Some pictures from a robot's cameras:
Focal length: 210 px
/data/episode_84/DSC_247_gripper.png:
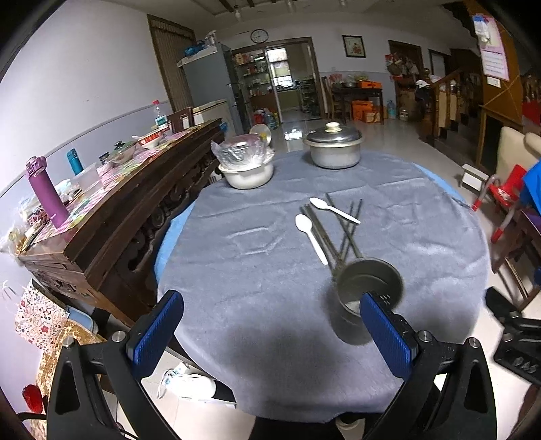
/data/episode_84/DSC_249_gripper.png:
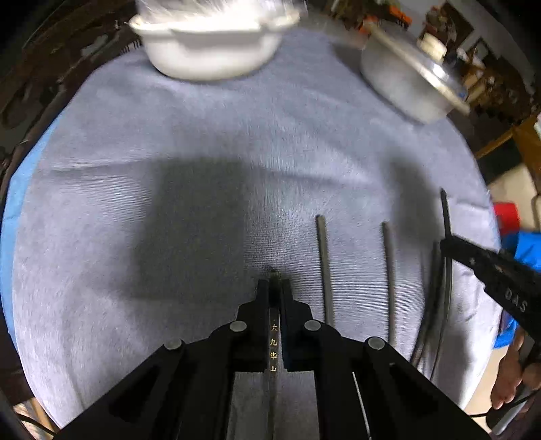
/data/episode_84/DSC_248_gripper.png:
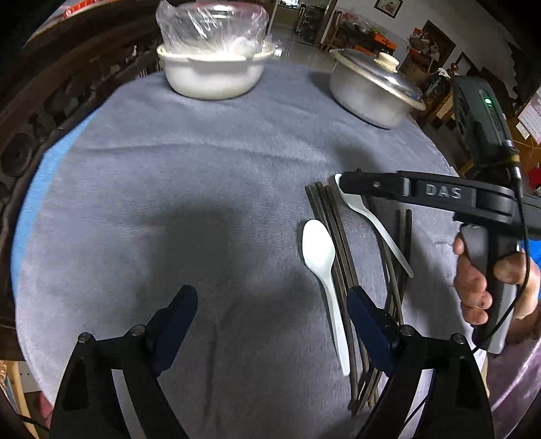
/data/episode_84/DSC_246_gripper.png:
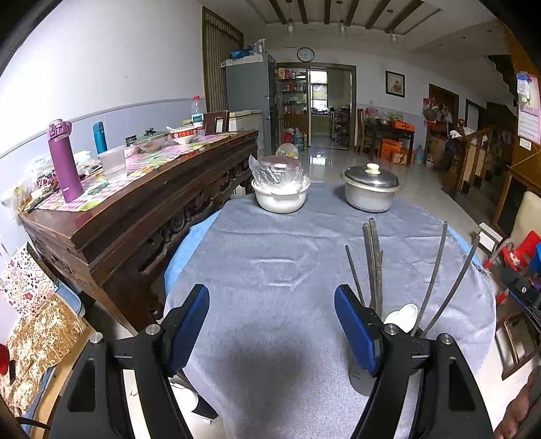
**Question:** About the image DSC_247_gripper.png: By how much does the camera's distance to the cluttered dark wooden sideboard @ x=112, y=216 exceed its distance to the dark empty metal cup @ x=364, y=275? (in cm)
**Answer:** ~10.8 centimeters

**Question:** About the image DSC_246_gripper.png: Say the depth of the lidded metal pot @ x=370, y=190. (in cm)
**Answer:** ~56.9 centimeters

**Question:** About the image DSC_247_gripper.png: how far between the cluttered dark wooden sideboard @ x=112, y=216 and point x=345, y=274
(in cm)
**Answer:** ~44.6 centimeters

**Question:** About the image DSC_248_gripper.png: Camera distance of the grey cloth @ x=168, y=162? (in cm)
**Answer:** ~21.5 centimeters

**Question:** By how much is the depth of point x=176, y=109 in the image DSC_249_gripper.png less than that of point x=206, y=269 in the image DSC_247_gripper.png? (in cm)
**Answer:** 25.9 centimeters

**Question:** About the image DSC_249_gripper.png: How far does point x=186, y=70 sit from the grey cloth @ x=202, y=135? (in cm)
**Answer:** ~8.4 centimeters

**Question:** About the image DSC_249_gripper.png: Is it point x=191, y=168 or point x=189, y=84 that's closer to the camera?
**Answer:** point x=191, y=168

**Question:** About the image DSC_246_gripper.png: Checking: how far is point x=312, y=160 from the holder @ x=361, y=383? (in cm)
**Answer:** ~348.2 centimeters

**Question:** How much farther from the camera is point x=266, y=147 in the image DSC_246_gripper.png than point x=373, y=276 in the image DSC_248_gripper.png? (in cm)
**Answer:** 264.6 centimeters

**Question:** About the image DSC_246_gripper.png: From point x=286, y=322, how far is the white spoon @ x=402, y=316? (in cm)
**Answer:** ~19.3 centimeters

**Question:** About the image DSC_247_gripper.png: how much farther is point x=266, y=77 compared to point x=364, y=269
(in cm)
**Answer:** ~341.1 centimeters

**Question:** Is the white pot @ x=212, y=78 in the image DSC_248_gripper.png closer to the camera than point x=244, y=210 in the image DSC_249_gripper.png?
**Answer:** no

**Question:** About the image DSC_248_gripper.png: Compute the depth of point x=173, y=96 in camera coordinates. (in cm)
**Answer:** ~27.4 centimeters

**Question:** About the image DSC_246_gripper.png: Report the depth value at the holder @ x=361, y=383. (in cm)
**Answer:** ~18.5 centimeters

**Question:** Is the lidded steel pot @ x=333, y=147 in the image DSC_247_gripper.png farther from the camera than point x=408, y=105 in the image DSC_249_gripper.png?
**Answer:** yes

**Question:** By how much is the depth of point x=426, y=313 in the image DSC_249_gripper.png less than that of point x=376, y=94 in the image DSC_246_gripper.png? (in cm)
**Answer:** 336.2 centimeters

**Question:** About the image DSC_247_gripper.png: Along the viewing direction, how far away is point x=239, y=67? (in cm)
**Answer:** ~330.8 centimeters

